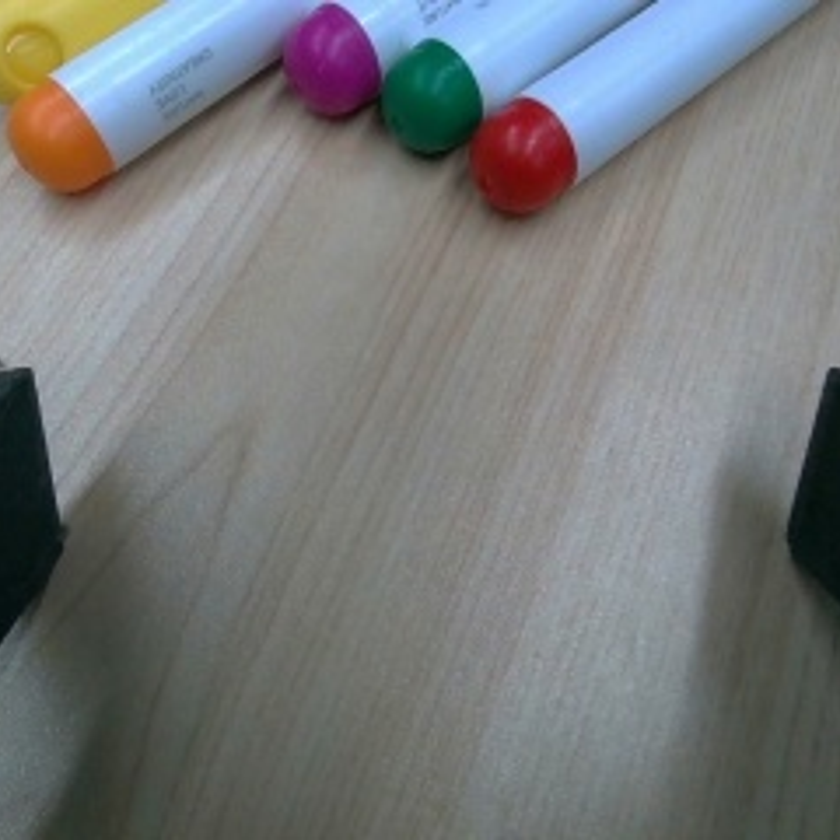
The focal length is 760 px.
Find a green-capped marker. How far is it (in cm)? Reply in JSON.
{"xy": [432, 92], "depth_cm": 10.6}
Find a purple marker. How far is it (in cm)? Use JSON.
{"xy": [355, 36], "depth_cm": 10.9}
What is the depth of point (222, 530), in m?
0.095
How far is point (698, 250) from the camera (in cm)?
11.2
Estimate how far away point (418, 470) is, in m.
0.099
